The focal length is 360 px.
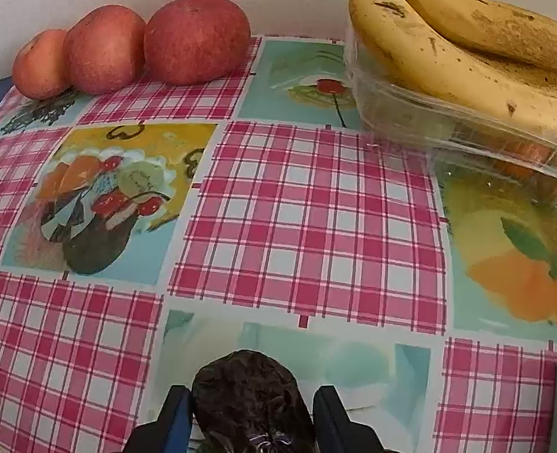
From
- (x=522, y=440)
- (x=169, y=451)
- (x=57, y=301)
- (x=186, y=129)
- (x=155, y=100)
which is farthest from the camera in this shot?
(x=155, y=100)

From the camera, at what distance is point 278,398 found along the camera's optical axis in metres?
0.101

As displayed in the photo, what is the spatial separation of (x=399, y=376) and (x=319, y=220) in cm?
7.9

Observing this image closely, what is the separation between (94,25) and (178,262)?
206mm

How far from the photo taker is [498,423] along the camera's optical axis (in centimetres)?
11.2

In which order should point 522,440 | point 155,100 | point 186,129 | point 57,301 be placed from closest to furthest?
point 522,440 < point 57,301 < point 186,129 < point 155,100

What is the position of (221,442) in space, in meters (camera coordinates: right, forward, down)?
(-0.017, 0.094, 0.067)

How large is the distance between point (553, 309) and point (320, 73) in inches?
8.47

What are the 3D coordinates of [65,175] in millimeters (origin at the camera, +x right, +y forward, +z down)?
(-133, 196, -39)

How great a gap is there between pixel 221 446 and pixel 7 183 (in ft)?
0.763

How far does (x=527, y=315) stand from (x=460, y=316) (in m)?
0.041

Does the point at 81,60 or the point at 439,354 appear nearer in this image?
the point at 439,354

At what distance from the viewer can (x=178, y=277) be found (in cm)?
15.3

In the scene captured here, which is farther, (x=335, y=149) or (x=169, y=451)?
(x=335, y=149)

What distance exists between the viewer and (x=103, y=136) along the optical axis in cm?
21.5

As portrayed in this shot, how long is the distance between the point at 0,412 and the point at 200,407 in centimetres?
12.1

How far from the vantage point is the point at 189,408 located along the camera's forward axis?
10.1cm

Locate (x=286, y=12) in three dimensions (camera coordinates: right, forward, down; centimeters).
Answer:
(1.1, 27.0, -19.0)

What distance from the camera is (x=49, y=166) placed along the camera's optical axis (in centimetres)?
20.4

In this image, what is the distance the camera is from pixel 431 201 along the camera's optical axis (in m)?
0.173

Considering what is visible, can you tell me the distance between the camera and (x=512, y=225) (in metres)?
0.165

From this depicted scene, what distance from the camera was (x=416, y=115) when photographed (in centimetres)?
15.6
